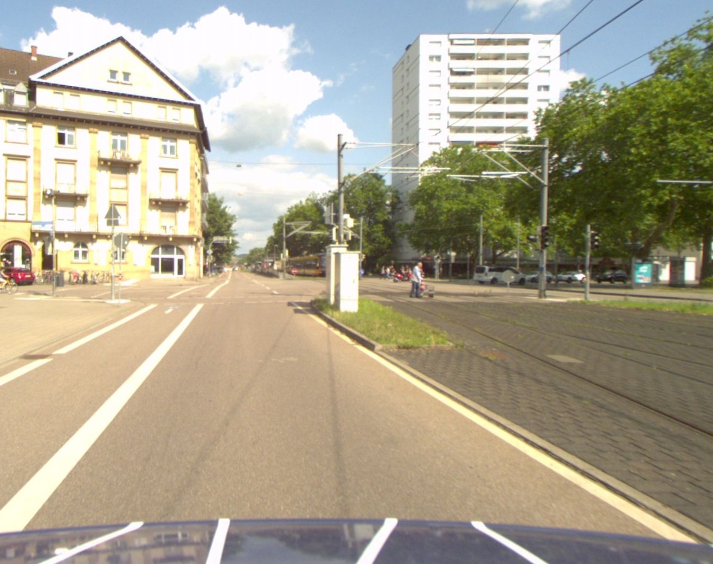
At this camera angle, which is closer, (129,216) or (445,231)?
(129,216)

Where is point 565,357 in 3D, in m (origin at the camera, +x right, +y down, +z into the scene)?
(3.33, 1.29, 9.73)

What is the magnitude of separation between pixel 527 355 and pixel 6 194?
4452 cm

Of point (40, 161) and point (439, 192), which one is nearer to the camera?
point (40, 161)

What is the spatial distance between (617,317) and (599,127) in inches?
1273

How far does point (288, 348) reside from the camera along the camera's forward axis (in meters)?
10.2

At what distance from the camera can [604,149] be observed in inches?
1981

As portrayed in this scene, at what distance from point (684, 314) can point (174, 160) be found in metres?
42.2

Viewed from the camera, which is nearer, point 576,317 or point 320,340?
point 320,340

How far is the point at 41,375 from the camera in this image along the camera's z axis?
7.16 meters

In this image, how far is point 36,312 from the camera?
15.3 metres

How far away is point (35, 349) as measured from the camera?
9148 mm

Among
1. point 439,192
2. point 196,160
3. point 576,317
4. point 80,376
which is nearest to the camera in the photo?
point 80,376

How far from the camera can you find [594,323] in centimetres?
1620

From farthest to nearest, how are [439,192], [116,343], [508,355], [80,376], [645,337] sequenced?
[439,192] → [645,337] → [116,343] → [508,355] → [80,376]

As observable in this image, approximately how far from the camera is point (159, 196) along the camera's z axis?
45.8m

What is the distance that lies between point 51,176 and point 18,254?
785 cm

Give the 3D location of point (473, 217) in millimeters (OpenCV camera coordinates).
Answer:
(15715, -9573, 79655)

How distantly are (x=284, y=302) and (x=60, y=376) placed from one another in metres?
14.6

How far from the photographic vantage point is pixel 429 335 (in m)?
11.3

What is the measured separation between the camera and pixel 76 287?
33.0 metres

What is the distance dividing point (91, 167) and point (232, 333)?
38.9 m

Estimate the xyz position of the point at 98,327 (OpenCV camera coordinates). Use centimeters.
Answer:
(-753, 134, 1306)
